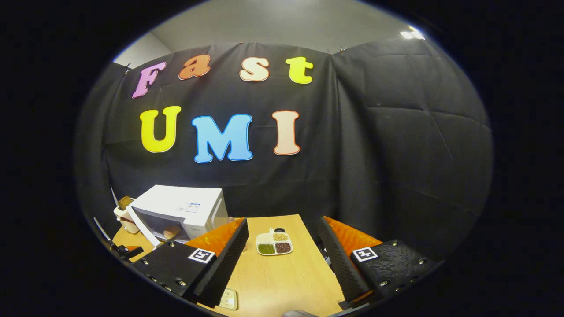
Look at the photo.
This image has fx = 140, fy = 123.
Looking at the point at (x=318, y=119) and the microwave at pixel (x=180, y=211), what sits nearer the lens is the microwave at pixel (x=180, y=211).
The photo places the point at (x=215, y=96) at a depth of twenty-six inches.
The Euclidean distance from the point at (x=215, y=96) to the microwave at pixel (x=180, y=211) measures twenty-seven inches.
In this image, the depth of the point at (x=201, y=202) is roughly eighteen inches.
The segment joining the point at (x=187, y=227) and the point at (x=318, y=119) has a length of thirty-six inches.
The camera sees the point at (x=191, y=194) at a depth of twenty inches.
